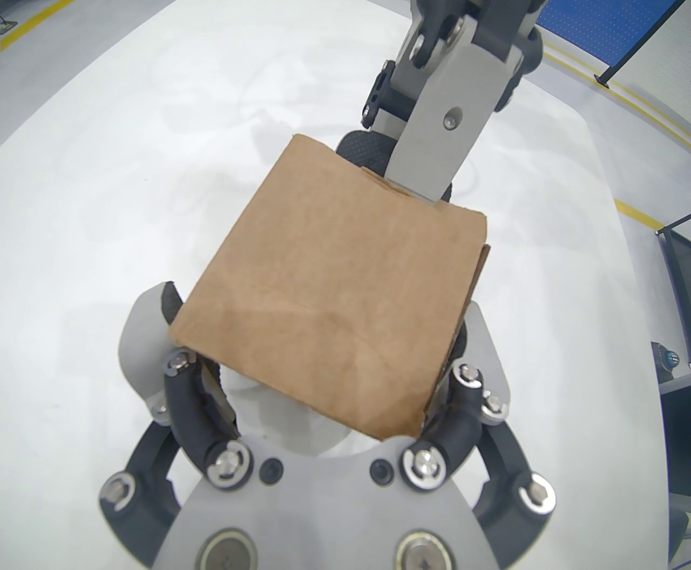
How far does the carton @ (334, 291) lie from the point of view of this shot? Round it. 4 in
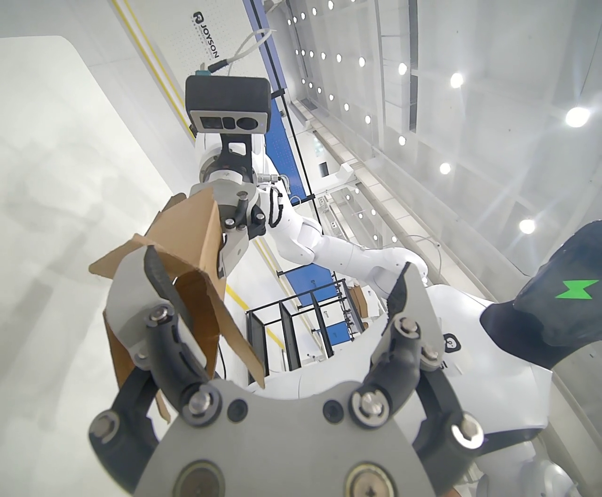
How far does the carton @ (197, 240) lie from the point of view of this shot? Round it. 6 in
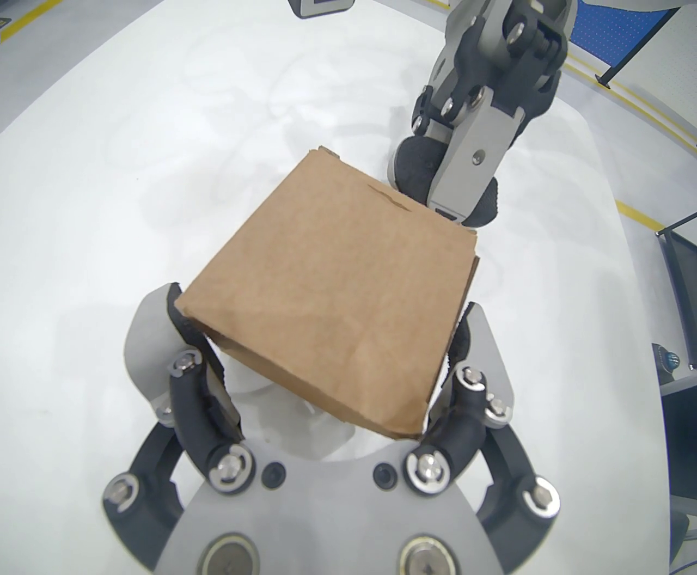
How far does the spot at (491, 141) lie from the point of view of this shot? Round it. 4 in
